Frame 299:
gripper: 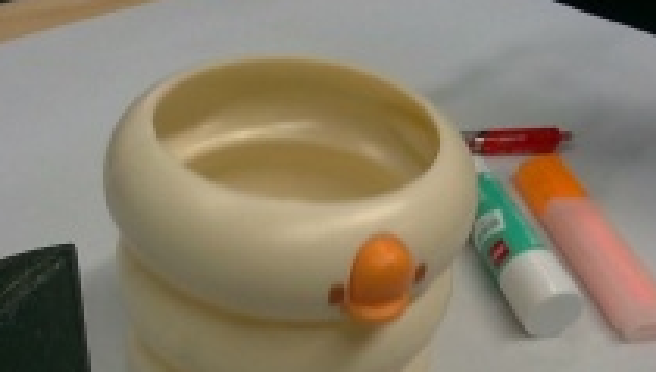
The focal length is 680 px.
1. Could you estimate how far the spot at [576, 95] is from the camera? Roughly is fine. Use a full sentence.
Relative to the camera, the spot at [576, 95] sits at a depth of 46 centimetres.
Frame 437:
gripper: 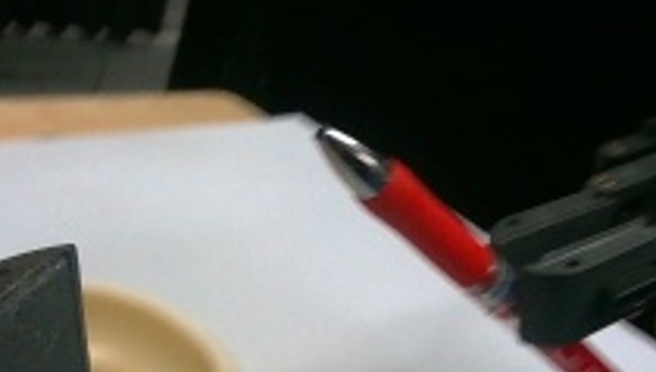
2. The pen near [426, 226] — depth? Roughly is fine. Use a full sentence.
The pen near [426, 226] is at a depth of 14 centimetres.
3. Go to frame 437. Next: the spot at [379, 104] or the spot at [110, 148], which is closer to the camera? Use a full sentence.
Out of the spot at [379, 104] and the spot at [110, 148], closest to the camera is the spot at [110, 148].
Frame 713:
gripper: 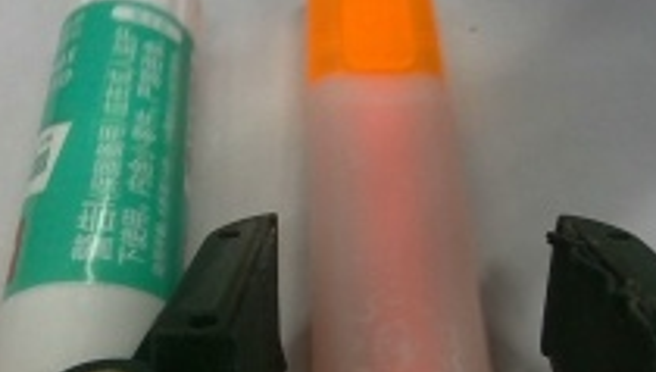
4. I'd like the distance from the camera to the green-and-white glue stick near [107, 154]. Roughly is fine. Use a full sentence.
The green-and-white glue stick near [107, 154] lies at roughly 10 centimetres from the camera.
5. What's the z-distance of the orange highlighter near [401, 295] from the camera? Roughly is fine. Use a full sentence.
The range from the camera to the orange highlighter near [401, 295] is 10 centimetres.
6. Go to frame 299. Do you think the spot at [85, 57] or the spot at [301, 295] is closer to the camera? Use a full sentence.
Between the spot at [85, 57] and the spot at [301, 295], the one closer to the camera is the spot at [301, 295].
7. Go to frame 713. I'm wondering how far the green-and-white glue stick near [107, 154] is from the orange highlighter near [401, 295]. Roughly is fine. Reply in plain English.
Straight-line distance, the orange highlighter near [401, 295] to the green-and-white glue stick near [107, 154]: 5 centimetres.
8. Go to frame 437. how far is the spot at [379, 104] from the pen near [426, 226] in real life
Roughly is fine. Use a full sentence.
The pen near [426, 226] and the spot at [379, 104] are 127 centimetres apart.
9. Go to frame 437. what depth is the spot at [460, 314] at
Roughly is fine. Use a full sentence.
Measured from the camera, the spot at [460, 314] is 47 centimetres away.
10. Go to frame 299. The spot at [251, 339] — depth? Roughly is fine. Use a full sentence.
The camera sees the spot at [251, 339] at a depth of 17 centimetres.
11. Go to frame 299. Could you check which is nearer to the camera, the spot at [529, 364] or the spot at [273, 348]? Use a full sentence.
Looking at the spot at [529, 364] and the spot at [273, 348], what sits nearer the lens is the spot at [273, 348].
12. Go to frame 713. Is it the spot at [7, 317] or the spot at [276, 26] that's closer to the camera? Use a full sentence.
Measured from the camera, the closer of the spot at [7, 317] and the spot at [276, 26] is the spot at [7, 317].
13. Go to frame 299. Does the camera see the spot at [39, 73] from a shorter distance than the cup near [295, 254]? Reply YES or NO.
NO
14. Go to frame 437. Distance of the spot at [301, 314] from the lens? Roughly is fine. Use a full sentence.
Relative to the camera, the spot at [301, 314] sits at a depth of 40 centimetres.
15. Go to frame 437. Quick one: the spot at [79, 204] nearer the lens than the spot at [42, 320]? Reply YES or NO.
NO
